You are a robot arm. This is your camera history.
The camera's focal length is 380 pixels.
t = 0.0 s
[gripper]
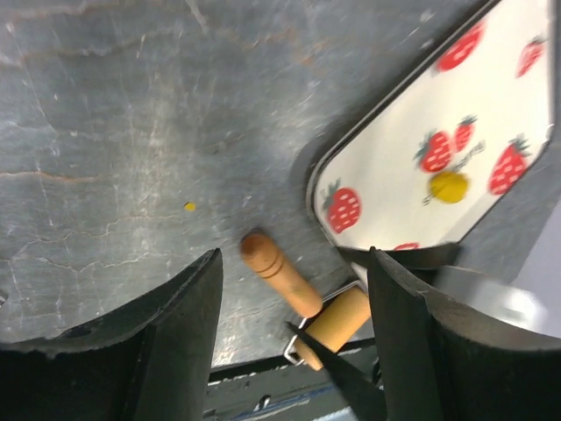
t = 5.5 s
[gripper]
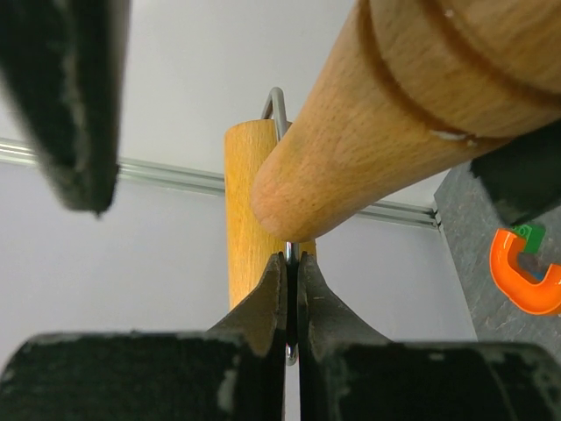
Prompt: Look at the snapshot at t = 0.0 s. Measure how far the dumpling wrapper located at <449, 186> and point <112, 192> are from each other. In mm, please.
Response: ~338 millimetres

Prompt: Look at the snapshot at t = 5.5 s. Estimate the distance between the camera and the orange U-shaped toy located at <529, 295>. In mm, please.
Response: 394 millimetres.

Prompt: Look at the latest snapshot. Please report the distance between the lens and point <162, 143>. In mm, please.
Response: I'd estimate 685 millimetres.

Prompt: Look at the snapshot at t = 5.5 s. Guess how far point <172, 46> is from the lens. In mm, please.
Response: Somewhere near 557 millimetres.

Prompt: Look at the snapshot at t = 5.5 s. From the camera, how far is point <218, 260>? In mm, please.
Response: Close to 626 millimetres.

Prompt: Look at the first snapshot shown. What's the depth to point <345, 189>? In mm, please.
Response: Depth: 361 millimetres.

